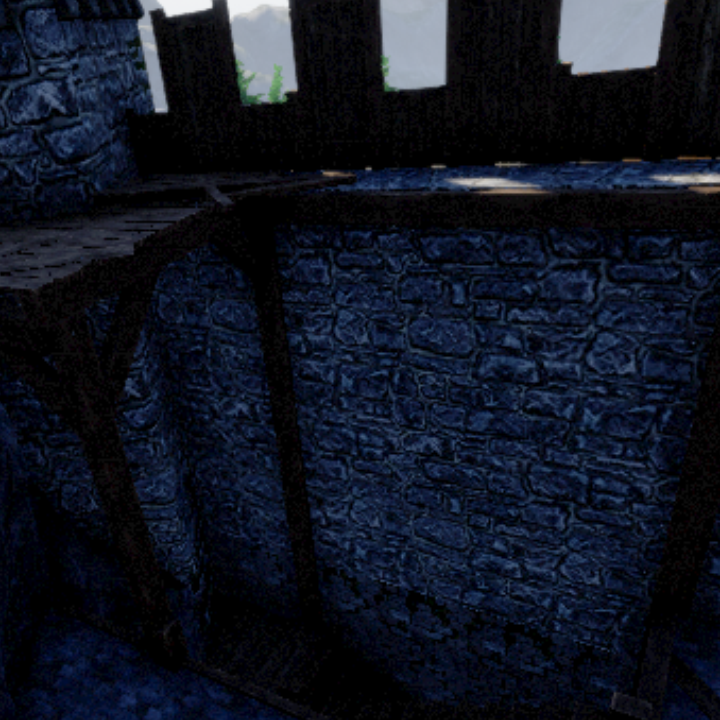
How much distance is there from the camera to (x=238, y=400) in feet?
33.7

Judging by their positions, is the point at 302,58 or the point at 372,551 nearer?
the point at 302,58

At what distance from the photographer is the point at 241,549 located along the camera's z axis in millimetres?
11841

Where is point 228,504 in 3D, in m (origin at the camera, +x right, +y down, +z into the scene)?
(-2.32, 2.54, 11.45)

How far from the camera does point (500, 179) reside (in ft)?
25.3

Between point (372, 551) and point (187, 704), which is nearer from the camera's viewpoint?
point (187, 704)

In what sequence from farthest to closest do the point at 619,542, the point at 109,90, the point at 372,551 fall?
the point at 372,551, the point at 109,90, the point at 619,542

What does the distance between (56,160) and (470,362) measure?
5.41 metres

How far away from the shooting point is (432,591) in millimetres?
10231

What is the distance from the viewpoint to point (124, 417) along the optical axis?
9.37 metres

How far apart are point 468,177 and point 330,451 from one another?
13.5 ft

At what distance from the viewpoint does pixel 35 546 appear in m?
8.75

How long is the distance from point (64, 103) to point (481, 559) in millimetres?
7812

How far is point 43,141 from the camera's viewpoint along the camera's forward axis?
7792 millimetres

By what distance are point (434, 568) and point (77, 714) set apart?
533 cm

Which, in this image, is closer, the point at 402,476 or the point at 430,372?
the point at 430,372

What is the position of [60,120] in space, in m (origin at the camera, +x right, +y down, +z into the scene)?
(-3.44, -2.71, 7.73)

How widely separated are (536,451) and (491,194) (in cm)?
307

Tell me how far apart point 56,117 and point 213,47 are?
245 cm

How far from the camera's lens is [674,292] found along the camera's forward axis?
282 inches

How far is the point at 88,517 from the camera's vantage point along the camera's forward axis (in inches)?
396

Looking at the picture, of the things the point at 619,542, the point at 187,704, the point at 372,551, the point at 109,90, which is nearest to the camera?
the point at 187,704

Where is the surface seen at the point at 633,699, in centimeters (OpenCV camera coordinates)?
(285, 361, 727)
